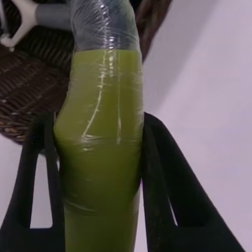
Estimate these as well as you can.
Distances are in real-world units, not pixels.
**How far is the point at (x=246, y=206) away from the point at (x=240, y=139)?**
Approx. 5.9 centimetres.

**Estimate the camera's range to the point at (x=138, y=19).**
Approx. 19.2 centimetres.

**Camera-to-point at (x=246, y=206) range?**
Approx. 30.6 centimetres.

**what's the real distance the point at (x=236, y=31) to the point at (x=138, y=19)**
Approx. 11.7 centimetres.

**Estimate the distance that separates the point at (x=214, y=48) and the point at (x=209, y=44).**
Approx. 0.5 centimetres.

**what is distance of the point at (x=236, y=31) to the camera**
Approx. 27.8 centimetres.

